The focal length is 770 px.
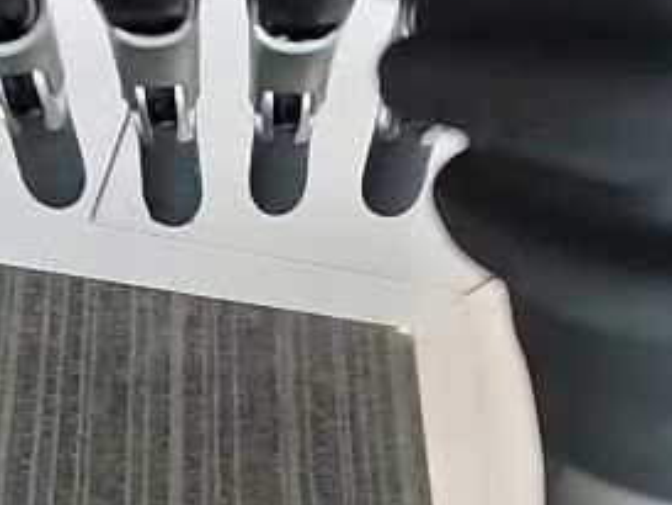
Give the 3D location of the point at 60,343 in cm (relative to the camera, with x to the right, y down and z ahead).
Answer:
(-25.7, 8.5, 68.8)

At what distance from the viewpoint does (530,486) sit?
65.7cm

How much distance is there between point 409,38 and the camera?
0.222 feet

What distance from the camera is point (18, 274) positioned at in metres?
0.704

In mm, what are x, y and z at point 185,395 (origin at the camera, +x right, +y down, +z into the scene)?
(-146, 139, 718)

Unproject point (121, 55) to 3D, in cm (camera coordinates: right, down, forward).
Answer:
(-4.1, -3.7, 14.9)

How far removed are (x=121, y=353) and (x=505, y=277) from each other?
690mm

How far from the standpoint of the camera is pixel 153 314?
0.747 meters

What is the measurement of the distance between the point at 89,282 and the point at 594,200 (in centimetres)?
72.7

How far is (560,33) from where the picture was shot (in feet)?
0.169

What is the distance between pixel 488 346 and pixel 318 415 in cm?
18.2

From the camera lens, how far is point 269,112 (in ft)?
0.511

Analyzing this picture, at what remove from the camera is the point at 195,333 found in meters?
0.756

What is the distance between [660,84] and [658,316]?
0.014 metres

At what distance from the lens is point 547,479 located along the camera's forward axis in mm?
65

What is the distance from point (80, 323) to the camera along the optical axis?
70.7 centimetres

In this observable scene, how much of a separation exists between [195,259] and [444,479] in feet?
1.103

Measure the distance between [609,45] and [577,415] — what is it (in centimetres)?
2.6
